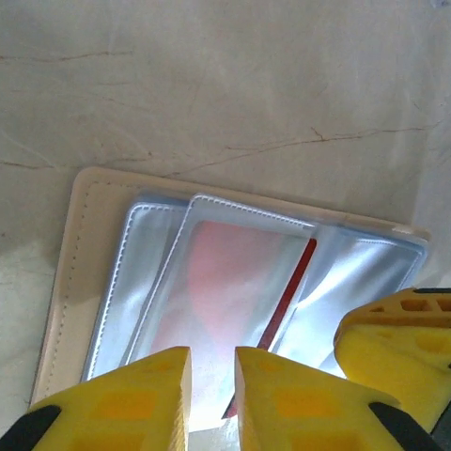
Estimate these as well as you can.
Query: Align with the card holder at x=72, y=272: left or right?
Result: left
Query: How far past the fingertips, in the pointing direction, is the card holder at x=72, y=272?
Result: approximately 2.1cm
